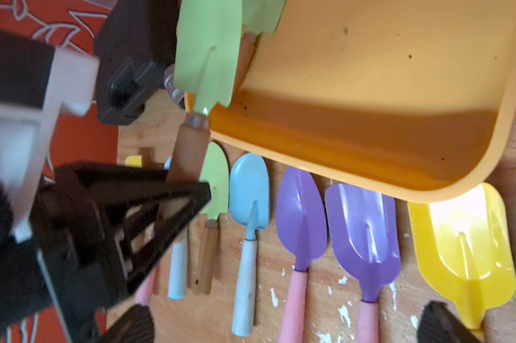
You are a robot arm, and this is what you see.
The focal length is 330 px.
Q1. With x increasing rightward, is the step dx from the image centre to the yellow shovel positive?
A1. Yes

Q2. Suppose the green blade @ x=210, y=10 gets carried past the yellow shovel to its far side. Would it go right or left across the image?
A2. Right

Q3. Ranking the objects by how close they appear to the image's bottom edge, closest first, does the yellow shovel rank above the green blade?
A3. Yes

